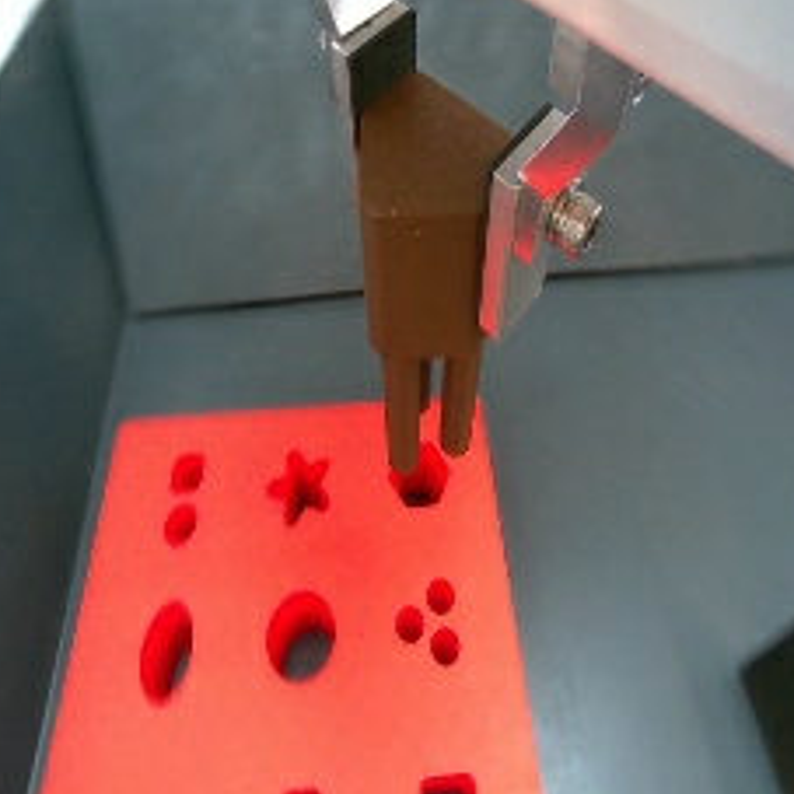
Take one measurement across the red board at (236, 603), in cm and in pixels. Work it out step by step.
Physical span ~ 22.6 cm
Opposite edges: (82, 603), (508, 603)
Apparent span = 508 - 82 = 426 px
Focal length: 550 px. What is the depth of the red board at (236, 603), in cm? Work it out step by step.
Distance = focal length * physical span / apparent span = 550 * 22.6 / 426 = 29.2 cm
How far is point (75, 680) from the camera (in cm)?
26.7
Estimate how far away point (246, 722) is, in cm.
26.2
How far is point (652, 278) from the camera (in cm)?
47.9
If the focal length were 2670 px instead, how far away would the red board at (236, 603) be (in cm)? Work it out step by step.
Distance = focal length * physical span / apparent span = 2670 * 22.6 / 426 = 141.6 cm
